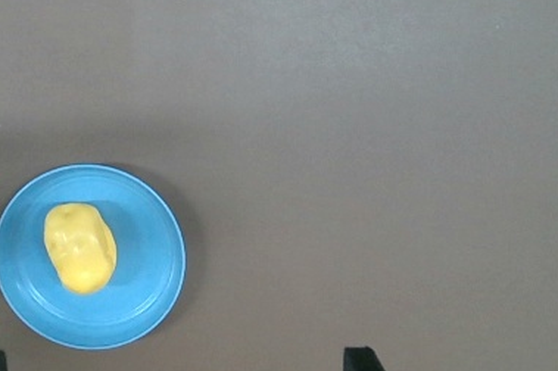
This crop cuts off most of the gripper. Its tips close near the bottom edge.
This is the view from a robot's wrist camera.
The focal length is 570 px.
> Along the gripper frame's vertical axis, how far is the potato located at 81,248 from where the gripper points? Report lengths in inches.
down by 3.0
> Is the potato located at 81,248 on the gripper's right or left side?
left
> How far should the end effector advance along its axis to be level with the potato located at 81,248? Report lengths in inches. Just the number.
14.9
